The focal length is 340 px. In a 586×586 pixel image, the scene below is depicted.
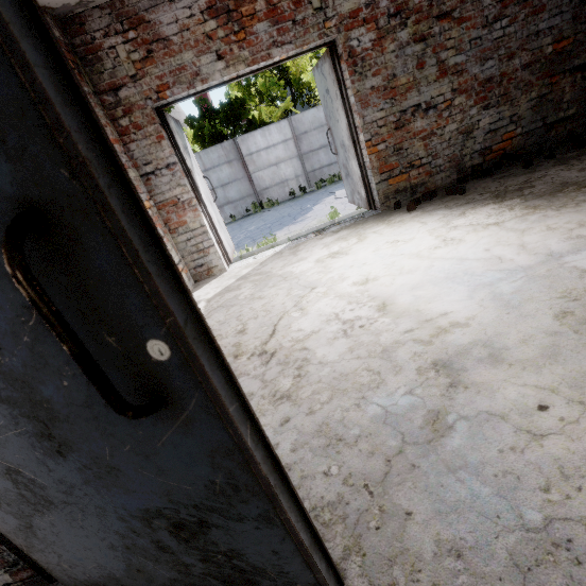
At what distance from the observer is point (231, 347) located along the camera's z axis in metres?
2.77

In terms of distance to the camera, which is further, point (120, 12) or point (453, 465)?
point (120, 12)

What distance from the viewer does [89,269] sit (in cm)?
60

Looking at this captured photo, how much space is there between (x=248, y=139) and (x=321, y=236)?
14.7 meters

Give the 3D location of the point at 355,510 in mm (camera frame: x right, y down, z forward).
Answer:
(234, 815, 1239)

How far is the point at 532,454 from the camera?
1190 mm

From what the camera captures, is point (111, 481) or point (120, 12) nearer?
point (111, 481)

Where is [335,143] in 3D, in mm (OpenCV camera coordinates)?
(722, -2473, 5728)

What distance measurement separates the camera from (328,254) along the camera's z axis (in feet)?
13.3

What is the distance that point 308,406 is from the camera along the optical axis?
183 cm

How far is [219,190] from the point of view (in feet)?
60.6

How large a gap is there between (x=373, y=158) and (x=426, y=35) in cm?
151

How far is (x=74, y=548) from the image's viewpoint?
1.18m

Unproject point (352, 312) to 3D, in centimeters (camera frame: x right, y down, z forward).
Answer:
(46, 15, 258)

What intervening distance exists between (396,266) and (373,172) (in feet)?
7.31

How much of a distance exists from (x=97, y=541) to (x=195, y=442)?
74 cm

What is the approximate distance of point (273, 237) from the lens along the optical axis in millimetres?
11650

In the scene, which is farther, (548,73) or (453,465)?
(548,73)

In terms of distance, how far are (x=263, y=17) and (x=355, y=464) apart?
4698 millimetres

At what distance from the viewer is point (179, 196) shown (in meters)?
4.55

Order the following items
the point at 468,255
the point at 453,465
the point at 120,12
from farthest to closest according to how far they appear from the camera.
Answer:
the point at 120,12, the point at 468,255, the point at 453,465

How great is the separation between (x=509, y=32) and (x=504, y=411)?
5.18 metres

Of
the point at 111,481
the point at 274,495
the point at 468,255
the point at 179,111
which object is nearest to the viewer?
the point at 274,495
